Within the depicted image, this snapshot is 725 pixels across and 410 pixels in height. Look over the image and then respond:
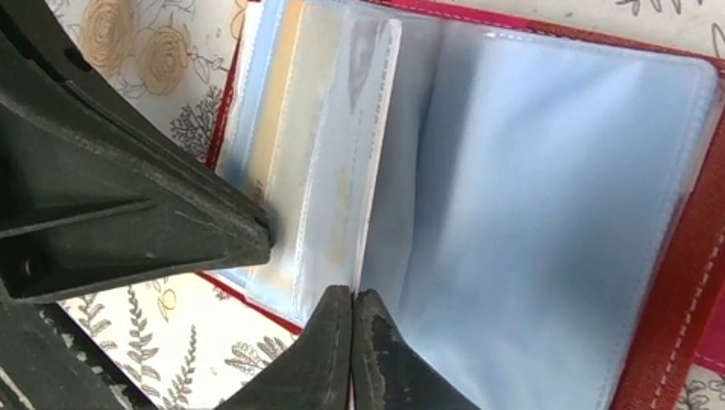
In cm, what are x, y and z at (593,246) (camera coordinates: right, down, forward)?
(5.2, 0.9, 14.8)

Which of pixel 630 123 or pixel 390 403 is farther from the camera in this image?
pixel 630 123

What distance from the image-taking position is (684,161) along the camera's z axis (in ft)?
0.449

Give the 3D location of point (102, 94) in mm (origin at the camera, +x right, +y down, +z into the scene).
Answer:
(-77, -33, 194)

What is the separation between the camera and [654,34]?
0.501ft

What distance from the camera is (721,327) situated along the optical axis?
139 mm

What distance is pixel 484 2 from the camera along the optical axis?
0.583 ft

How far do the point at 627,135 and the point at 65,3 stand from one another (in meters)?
0.251

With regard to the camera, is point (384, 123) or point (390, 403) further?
point (384, 123)

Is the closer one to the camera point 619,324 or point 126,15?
point 619,324

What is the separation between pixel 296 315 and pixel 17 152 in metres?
0.092

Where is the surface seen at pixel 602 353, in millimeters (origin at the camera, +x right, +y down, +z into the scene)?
(54, 33, 147)

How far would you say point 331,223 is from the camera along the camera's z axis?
183mm

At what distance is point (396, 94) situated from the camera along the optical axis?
175 millimetres

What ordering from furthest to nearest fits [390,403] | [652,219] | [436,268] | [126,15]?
[126,15]
[436,268]
[652,219]
[390,403]

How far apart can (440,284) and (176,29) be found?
5.74 inches

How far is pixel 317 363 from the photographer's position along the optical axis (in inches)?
3.81

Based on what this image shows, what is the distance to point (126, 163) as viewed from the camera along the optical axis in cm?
18.2

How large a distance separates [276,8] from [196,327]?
0.369ft

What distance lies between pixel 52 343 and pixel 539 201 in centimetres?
22.4

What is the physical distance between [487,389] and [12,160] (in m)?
0.146

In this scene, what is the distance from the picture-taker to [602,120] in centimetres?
14.7

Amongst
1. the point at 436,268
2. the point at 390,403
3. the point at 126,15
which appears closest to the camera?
the point at 390,403
